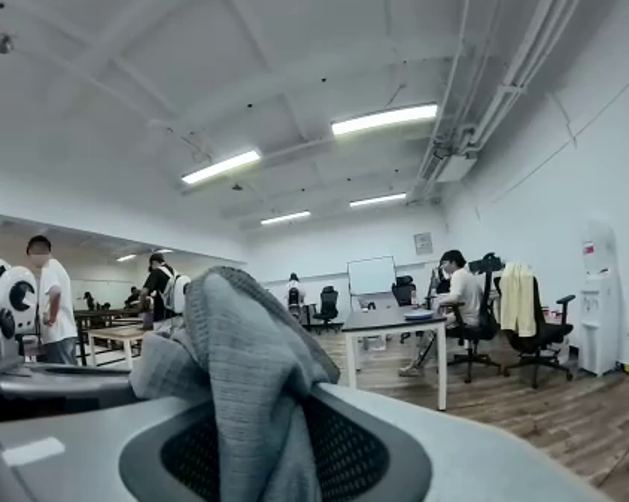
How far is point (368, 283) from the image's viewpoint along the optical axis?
212.11 inches

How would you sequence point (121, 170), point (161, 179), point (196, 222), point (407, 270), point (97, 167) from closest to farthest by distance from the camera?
point (97, 167)
point (121, 170)
point (161, 179)
point (196, 222)
point (407, 270)

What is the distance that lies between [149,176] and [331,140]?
321.9 centimetres

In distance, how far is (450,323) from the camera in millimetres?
2118

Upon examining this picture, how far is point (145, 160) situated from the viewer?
10.007 feet

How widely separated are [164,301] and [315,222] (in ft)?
13.374

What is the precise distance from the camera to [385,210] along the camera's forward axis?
5.433m

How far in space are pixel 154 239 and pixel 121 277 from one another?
292.2 centimetres

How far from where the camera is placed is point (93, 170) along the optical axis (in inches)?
88.45

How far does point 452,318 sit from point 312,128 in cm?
317.4

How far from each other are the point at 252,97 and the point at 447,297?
3.249 m

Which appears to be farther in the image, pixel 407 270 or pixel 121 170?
pixel 407 270

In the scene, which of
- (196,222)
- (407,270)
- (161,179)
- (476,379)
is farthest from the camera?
(407,270)

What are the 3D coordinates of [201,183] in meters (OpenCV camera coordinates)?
(-2.122, -1.330, 3.926)

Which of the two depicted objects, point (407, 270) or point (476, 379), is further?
point (407, 270)

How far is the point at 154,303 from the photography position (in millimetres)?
2042

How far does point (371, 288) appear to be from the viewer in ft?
17.611

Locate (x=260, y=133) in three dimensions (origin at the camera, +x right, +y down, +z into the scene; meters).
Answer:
(-0.800, -1.844, 3.245)

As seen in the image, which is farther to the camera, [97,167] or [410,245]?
[410,245]

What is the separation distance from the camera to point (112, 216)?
253.8 centimetres

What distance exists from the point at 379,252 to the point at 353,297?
4.028ft

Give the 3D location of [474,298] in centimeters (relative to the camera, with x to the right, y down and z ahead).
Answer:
(156.4, 42.8, 195.9)

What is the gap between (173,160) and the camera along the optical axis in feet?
10.749
